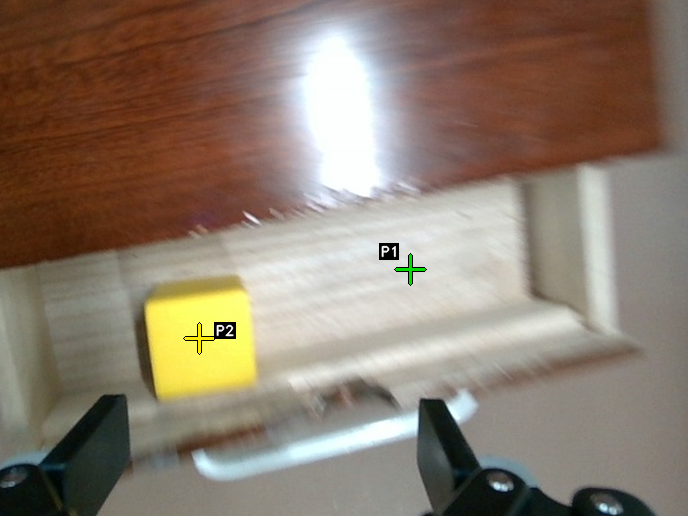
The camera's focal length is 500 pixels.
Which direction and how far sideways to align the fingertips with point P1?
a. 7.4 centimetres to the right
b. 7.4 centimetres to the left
a.

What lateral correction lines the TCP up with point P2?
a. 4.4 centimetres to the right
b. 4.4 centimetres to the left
b.

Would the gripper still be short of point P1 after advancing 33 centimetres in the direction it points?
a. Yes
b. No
b.

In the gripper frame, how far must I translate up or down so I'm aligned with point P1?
1.9 centimetres up

